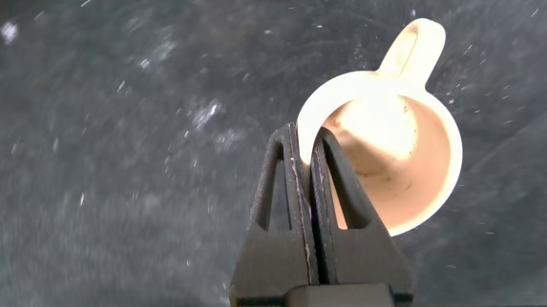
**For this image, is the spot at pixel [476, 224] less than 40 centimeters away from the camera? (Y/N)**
Y.

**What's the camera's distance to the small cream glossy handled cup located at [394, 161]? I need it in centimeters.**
About 11.7 centimeters from the camera.

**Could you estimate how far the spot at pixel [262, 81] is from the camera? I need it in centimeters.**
Roughly 14.4 centimeters.

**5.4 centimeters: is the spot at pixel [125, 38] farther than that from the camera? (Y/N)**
Y.

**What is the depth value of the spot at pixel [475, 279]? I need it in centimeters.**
Roughly 18.6 centimeters.

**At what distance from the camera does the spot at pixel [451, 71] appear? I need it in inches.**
Its depth is about 5.8 inches.

